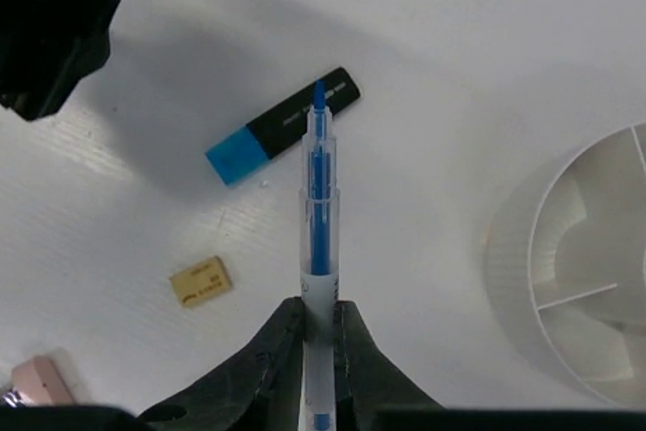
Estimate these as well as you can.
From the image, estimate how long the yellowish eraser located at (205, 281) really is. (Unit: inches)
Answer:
Roughly 1.4in.
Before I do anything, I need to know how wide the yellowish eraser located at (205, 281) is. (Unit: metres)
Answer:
Roughly 0.022m.
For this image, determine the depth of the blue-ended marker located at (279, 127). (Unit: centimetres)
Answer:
Roughly 34.1cm.
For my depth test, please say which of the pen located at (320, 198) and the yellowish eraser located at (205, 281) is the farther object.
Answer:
The yellowish eraser.
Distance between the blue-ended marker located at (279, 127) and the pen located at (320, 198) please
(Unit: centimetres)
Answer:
Roughly 21.9cm.
